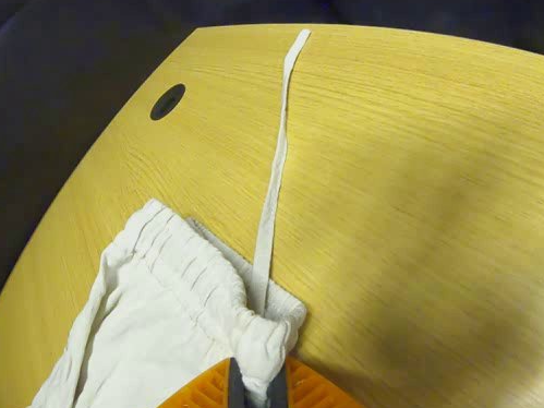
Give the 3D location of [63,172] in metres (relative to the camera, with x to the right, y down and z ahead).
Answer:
(-0.305, -0.054, 0.446)

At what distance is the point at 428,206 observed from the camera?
13.6 centimetres

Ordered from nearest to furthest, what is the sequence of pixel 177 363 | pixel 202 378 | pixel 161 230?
pixel 202 378 → pixel 177 363 → pixel 161 230

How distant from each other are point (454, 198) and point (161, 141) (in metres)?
0.258

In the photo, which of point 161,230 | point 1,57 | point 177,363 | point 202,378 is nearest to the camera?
point 202,378

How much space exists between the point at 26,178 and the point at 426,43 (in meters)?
0.499

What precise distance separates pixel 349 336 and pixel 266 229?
0.252 ft

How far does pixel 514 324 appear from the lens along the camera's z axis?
94 millimetres

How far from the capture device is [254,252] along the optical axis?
6.98 inches

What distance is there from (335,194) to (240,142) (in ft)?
0.309

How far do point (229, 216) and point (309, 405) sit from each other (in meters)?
0.133

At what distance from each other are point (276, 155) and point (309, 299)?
3.92 inches

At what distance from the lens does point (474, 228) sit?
121 mm

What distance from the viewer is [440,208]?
13.3cm

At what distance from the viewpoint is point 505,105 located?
13.3cm

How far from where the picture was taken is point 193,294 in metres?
0.168

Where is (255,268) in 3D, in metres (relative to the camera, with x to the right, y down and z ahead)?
(-0.008, 0.036, 0.169)

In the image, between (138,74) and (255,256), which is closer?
(255,256)

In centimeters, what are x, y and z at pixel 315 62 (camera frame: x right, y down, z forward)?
(3.3, -11.6, 23.3)

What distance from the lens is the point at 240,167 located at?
0.719 ft

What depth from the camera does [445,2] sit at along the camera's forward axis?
0.368 meters

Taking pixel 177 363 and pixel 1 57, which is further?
pixel 1 57

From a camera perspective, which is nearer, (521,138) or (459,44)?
(521,138)
